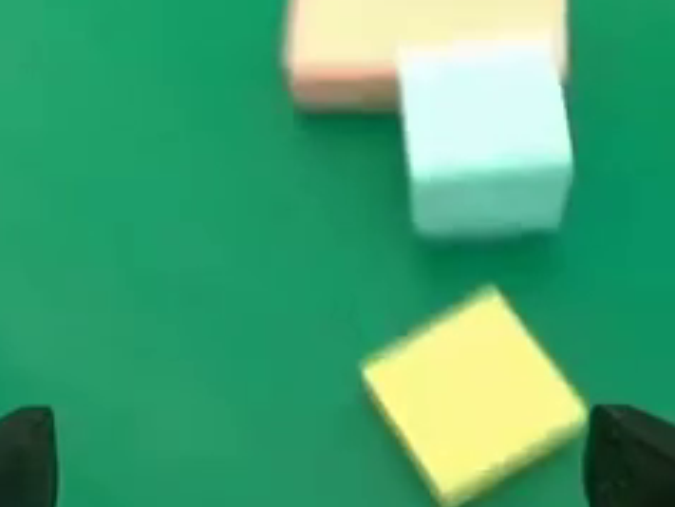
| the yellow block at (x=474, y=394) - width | 0.031 m |
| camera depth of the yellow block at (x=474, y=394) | 0.165 m |
